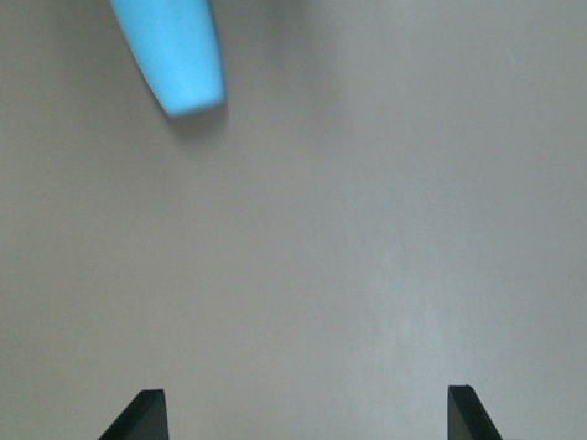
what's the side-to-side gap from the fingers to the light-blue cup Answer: Left 13.0cm.
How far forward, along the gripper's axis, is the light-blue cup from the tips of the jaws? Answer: Around 23.8cm.
